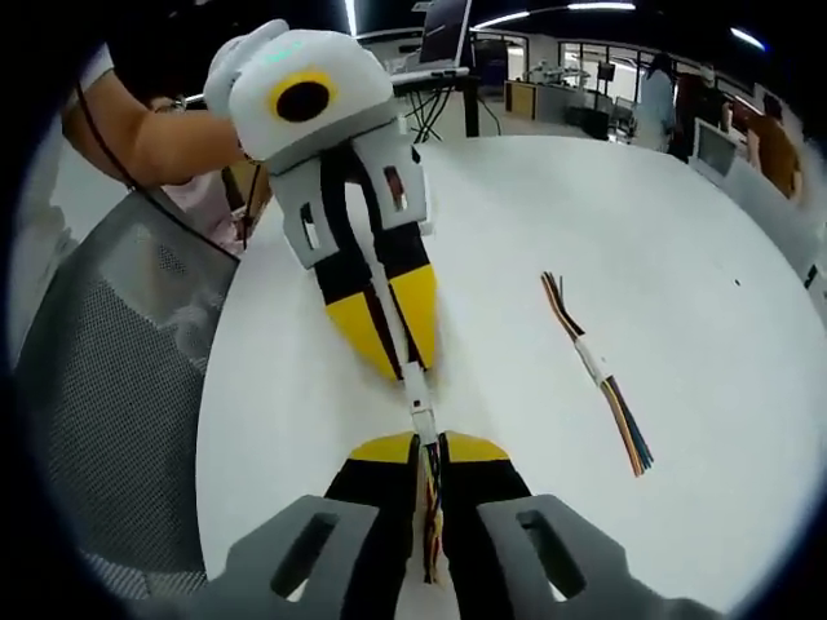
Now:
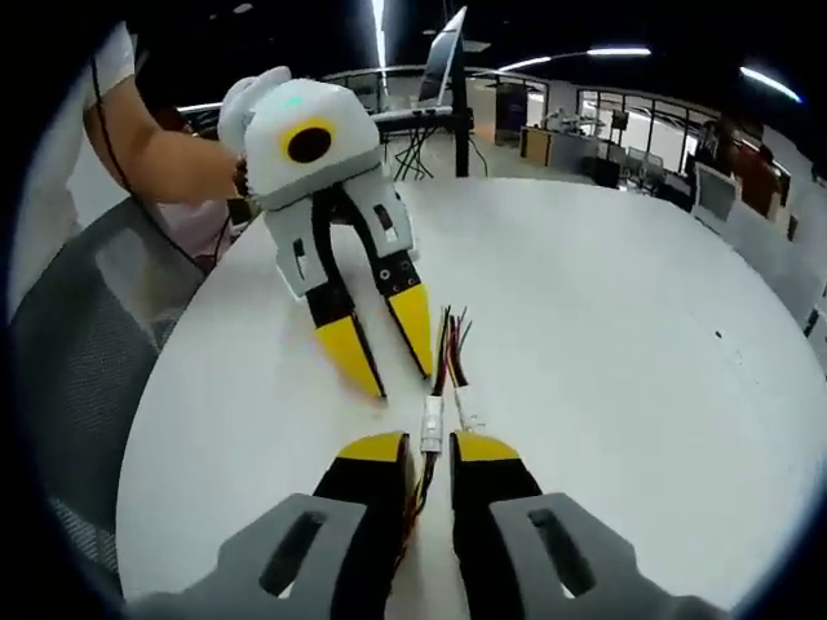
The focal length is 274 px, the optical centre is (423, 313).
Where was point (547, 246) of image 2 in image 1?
[590, 202]
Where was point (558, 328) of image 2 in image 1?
[626, 277]
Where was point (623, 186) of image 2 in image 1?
[612, 135]
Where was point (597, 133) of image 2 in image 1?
[583, 84]
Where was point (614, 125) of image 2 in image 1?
[600, 76]
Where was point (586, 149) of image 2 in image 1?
[572, 100]
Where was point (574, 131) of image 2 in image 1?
[558, 82]
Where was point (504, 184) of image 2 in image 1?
[523, 141]
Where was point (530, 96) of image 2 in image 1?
[509, 50]
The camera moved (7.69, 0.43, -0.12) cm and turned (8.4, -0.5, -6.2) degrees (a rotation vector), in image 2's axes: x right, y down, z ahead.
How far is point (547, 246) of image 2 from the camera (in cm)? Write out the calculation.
In image 1: (590, 202)
Lens distortion: too large to triangulate
Depth by eye ≈ 28.9 cm
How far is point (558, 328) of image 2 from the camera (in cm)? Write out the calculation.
In image 1: (626, 277)
Lens distortion: too large to triangulate
Depth by eye ≈ 19.0 cm
